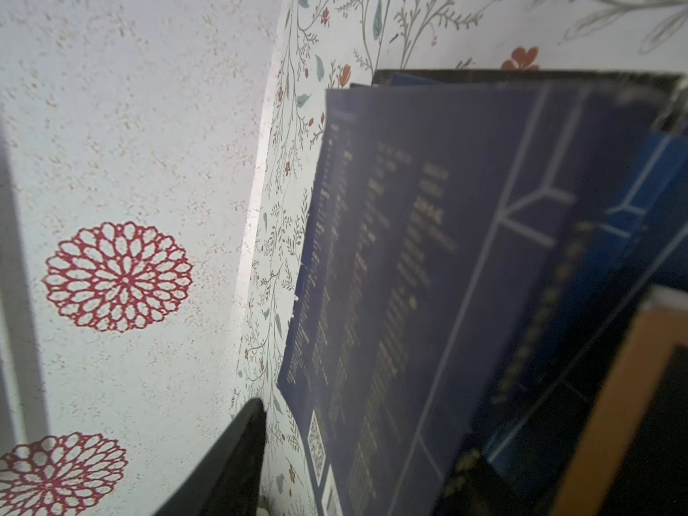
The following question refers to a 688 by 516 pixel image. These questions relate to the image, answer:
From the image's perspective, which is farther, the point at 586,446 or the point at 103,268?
the point at 103,268

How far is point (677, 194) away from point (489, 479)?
75 mm

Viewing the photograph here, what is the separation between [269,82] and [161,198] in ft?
0.70

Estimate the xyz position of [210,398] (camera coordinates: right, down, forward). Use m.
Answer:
(-0.273, 0.269, 0.596)

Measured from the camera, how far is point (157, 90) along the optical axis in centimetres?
34.8

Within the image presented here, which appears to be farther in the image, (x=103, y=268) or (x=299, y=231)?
(x=103, y=268)

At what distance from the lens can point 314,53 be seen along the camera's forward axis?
0.29 meters

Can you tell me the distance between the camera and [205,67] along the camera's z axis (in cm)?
36.2

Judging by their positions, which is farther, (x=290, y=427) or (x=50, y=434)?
(x=50, y=434)

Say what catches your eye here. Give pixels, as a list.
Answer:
- top blue book (402, 290)

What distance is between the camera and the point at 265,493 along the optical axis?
0.41 m

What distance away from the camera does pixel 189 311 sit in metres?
0.49

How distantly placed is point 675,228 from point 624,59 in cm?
7.2

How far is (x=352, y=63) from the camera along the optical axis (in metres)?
0.23

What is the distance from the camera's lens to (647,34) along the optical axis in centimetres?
9.7

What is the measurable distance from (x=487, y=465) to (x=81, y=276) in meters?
0.51

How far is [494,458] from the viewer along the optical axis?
0.11 meters

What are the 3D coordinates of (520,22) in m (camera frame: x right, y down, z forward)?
(0.080, -0.100, 0.129)
